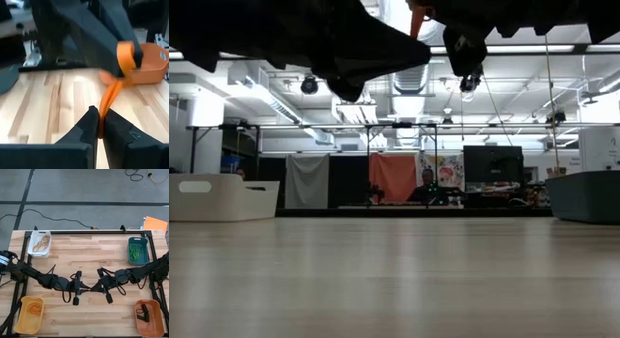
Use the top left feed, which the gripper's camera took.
Say how far pixel (x=111, y=52) is from pixel (x=96, y=133). Give it in millimeters. Digits only.
Answer: 40
What's the camera's distance to pixel (x=63, y=17), in millimeters? Digits only.
Answer: 95
Which lies at the greater depth: pixel (x=131, y=107) or pixel (x=14, y=19)?
Answer: pixel (x=131, y=107)
Distance of pixel (x=41, y=76) from the lens, in millimeters? Digits only.
Answer: 495
